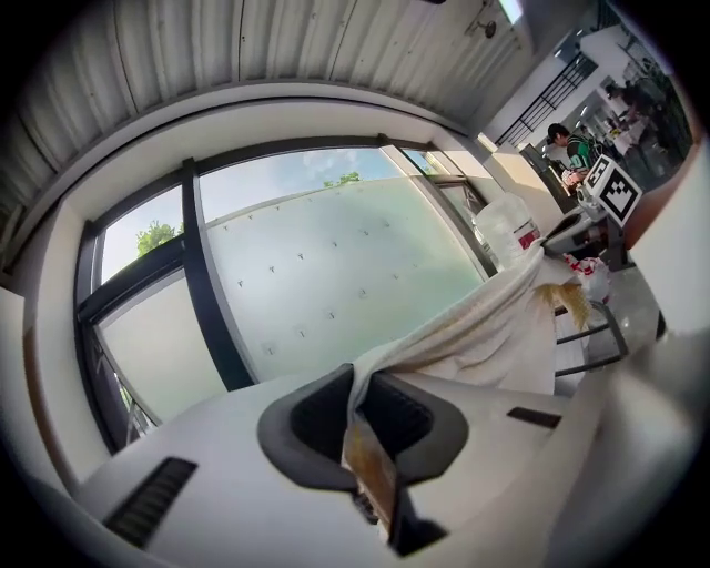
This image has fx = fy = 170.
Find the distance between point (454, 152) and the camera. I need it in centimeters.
Maybe 155.8 cm.
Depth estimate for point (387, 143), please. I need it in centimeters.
131.9 cm.
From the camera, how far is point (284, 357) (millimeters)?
It's roughly 618 mm from the lens.
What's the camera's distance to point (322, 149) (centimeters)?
That's 112.5 cm.
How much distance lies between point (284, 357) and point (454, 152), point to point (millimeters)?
Best guess: 2603 mm.
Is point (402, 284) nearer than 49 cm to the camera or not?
no
